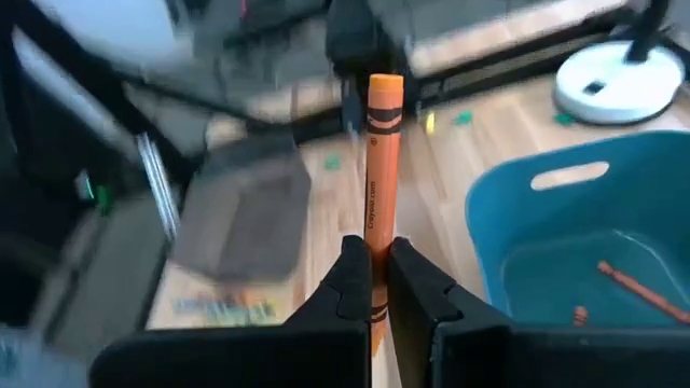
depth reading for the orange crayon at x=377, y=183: 9.2 cm
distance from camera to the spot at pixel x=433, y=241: 40.1 cm
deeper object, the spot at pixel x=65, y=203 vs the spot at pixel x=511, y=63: the spot at pixel x=65, y=203
